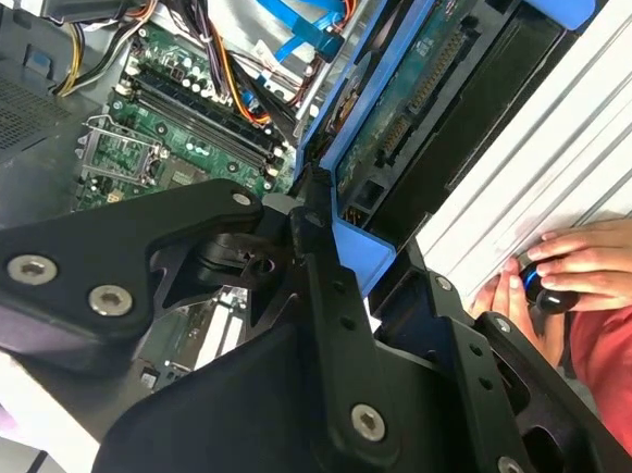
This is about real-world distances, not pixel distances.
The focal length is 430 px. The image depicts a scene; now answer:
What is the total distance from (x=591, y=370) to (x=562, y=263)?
42.4cm

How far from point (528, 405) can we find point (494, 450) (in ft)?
0.129

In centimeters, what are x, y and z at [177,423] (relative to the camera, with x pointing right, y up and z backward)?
(-2.0, -2.7, -6.1)

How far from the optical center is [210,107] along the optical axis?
1.286ft

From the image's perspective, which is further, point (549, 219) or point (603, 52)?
point (549, 219)

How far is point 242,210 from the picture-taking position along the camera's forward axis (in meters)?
0.109

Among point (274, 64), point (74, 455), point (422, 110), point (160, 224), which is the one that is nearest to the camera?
point (74, 455)

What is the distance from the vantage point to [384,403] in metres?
0.071

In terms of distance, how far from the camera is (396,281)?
0.133 m

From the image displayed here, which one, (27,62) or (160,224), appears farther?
(27,62)

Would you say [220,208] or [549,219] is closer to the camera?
[220,208]

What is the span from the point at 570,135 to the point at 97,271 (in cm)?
46.4

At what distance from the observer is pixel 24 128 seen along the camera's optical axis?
0.330 meters

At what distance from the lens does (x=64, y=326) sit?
6.3 cm

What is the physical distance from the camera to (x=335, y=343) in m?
0.078

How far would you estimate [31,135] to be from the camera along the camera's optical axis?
0.328 m

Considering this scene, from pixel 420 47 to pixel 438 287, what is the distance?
0.069 metres

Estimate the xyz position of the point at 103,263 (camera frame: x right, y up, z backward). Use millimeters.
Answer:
(-37, -5, -76)

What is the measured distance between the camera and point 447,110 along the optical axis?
0.113 metres

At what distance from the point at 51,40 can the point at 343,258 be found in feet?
1.316

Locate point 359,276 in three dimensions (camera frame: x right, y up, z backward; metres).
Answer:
(0.013, -0.012, -0.131)

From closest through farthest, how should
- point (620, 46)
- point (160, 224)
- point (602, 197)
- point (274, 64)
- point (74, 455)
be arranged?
1. point (74, 455)
2. point (160, 224)
3. point (274, 64)
4. point (620, 46)
5. point (602, 197)

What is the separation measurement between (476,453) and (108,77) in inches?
17.22
